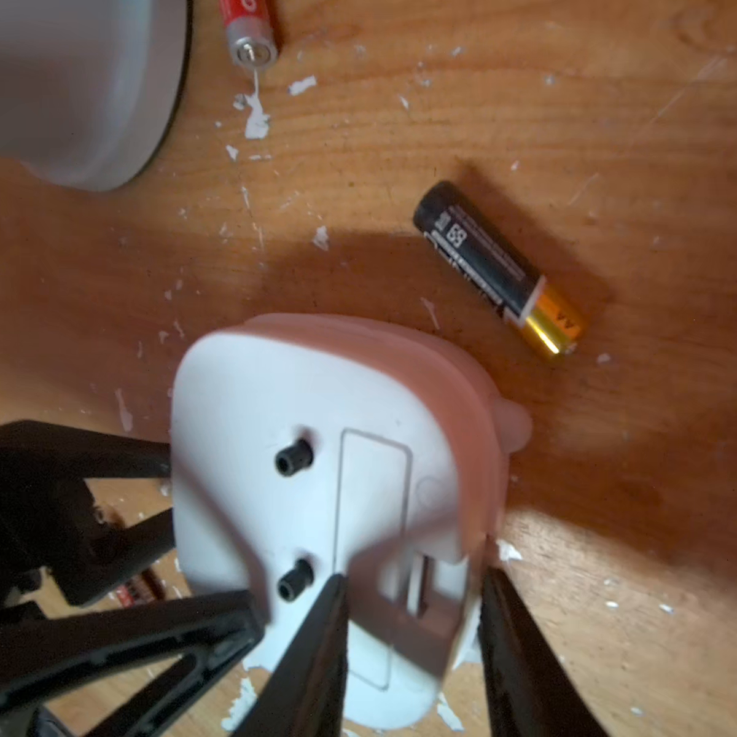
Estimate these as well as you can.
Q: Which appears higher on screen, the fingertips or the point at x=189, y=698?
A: the fingertips
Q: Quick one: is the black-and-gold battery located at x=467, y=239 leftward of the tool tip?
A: nope
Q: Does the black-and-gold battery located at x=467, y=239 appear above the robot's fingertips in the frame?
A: yep
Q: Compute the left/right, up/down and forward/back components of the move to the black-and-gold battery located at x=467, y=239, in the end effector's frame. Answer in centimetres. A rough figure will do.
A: 1 right, 7 up, 4 forward
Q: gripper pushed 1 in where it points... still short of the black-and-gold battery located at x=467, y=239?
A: yep
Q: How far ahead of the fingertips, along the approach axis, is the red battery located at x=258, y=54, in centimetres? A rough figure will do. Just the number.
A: 9
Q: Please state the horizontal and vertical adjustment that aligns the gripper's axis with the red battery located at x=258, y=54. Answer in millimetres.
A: 50 left, 109 up
